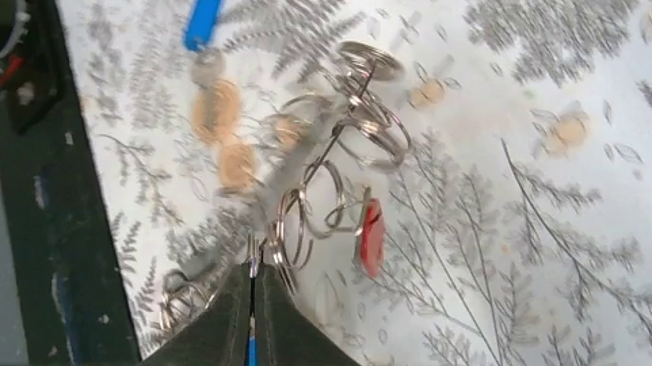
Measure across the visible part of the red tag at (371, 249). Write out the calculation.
True size ≈ 3.7 cm
Edge pixels: (370, 277), (374, 198)
Size in pixels = sqrt((374 - 370)^2 + (277 - 198)^2) = 79 px
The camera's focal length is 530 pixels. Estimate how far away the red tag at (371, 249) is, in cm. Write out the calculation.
Distance = focal length * true size / size in pixels = 530 * 3.7 / 79 = 24.8 cm
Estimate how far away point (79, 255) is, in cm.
39.5
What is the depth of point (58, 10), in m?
0.452
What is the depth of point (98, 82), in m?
0.403
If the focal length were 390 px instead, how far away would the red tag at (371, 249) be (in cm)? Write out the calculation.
Distance = focal length * true size / size in pixels = 390 * 3.7 / 79 = 18.3 cm
